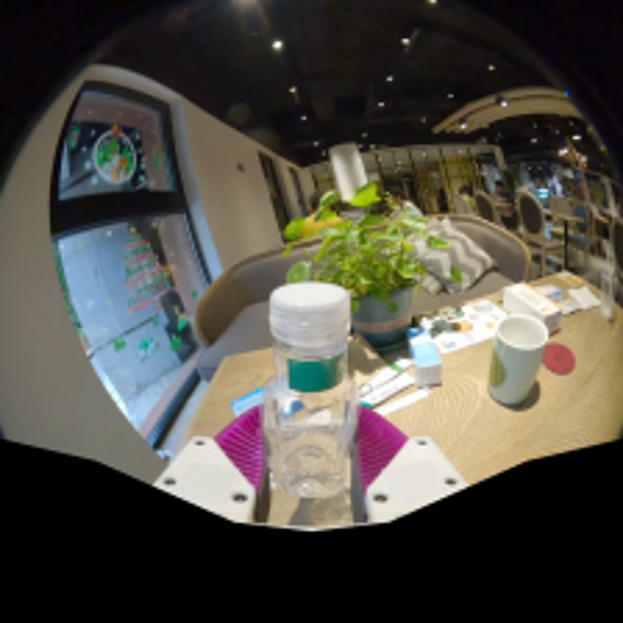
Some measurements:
**Question:** Which is the closer of the two, the surface at <304, 162> or the surface at <120, 385>?
**Answer:** the surface at <120, 385>

**Question:** Which is the closer of the two, the surface at <340, 137> or the surface at <151, 184>?
**Answer:** the surface at <151, 184>

**Question:** Which is the closer of the two, the surface at <165, 184> or the surface at <399, 401>?
**Answer:** the surface at <399, 401>

**Question:** Determine whether the surface at <168, 399> is located at a distance greater than 200 centimetres from the camera.
**Answer:** no

**Question:** Next, the distance between the surface at <165, 184> and the surface at <399, 401>. [cm]
**Answer:** 174.1 centimetres

**Question:** Can you measure the surface at <340, 137> to the surface at <168, 399> (cm)?
**Answer:** 532.9 centimetres

